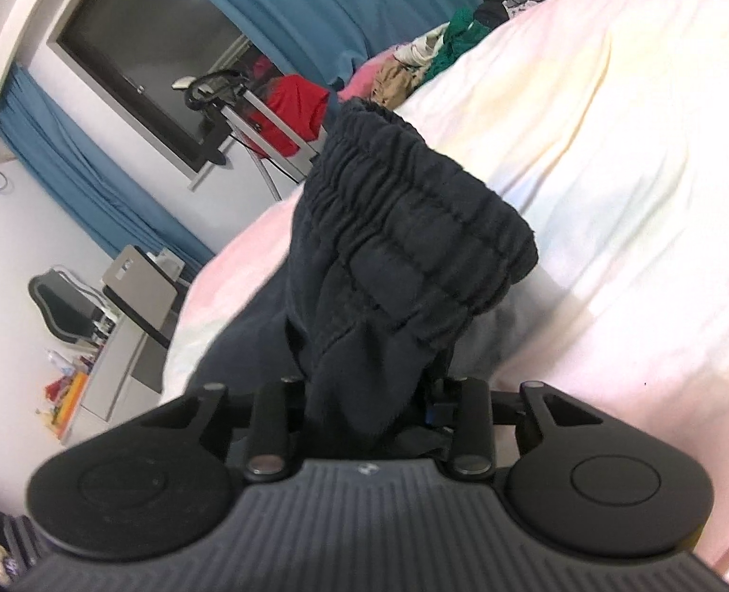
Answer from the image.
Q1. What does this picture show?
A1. A black gripper holds up a dark piece of clothing with a ribbed edge over a pastel sheet, with curtains, a window and other fabrics in the background.

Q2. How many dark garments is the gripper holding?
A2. One

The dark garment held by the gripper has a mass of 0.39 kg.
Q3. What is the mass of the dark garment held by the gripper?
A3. The dark garment has a mass of 0.39 kg.

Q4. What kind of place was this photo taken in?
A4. An indoor room, like a bedroom

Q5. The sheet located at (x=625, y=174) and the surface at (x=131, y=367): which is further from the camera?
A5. That's the surface at (x=131, y=367).

